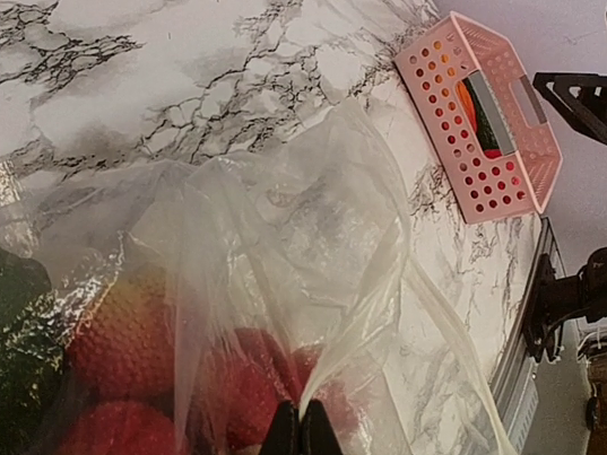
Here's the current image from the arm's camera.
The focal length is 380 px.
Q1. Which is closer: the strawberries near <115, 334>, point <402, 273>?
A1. the strawberries near <115, 334>

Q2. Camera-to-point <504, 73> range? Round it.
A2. 51 centimetres

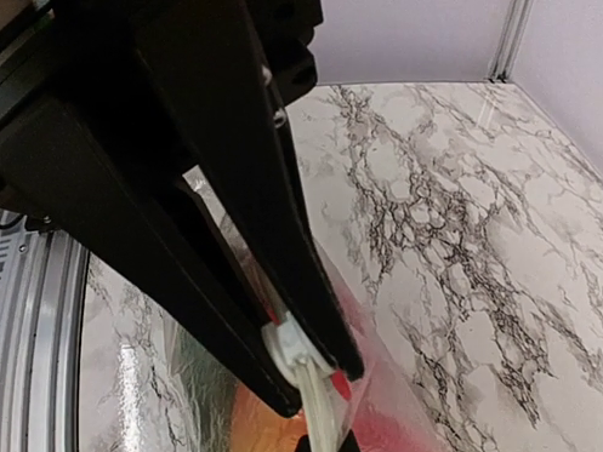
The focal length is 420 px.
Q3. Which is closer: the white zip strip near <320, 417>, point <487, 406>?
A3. the white zip strip near <320, 417>

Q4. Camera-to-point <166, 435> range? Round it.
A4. 29 centimetres

